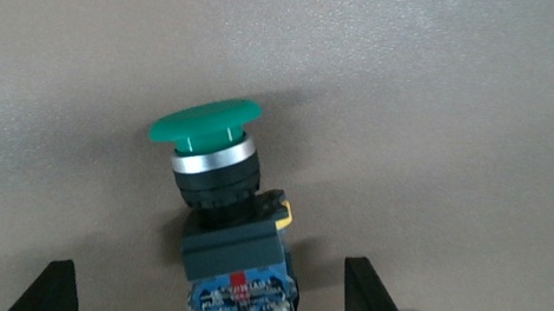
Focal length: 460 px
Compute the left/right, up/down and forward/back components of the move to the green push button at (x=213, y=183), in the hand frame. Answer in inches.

Right 0.1 inches, up 1.4 inches and back 0.6 inches

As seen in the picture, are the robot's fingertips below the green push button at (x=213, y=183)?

Yes

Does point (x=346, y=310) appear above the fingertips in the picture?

No

